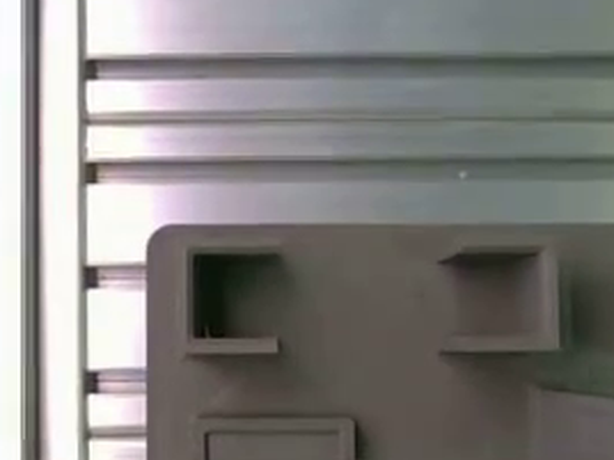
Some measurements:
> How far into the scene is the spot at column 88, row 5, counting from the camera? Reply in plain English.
Depth: 352 millimeters.
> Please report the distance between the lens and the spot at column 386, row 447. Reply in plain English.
I'd estimate 332 millimeters.
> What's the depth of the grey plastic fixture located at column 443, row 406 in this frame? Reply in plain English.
The depth is 335 millimeters.
